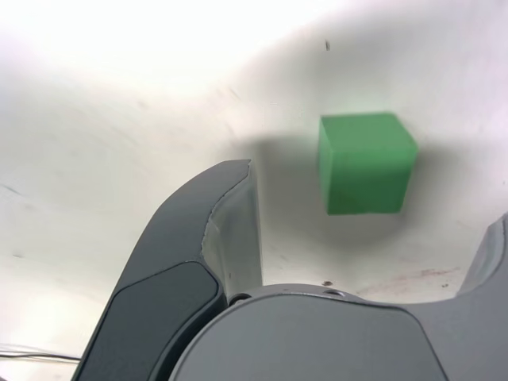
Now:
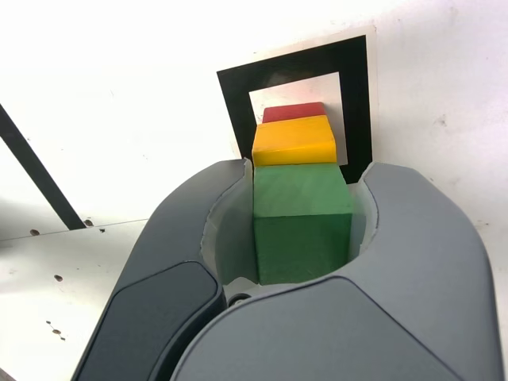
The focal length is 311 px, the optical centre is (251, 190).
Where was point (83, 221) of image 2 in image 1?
out of view
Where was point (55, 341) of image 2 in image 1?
out of view
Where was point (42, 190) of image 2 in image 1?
out of view
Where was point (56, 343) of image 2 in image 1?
out of view
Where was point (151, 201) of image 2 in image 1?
out of view
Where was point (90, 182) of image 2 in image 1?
out of view
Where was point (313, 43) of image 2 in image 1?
out of view
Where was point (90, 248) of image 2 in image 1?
out of view
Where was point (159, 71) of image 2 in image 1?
out of view
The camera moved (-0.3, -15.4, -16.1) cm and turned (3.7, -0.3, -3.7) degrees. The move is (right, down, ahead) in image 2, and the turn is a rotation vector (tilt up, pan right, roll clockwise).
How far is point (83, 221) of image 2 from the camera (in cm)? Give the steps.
In image 1: out of view, so can't triangulate
Depth ≈ 29.6 cm
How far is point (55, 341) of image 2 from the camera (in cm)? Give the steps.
In image 1: out of view, so can't triangulate
Depth ≈ 42.6 cm
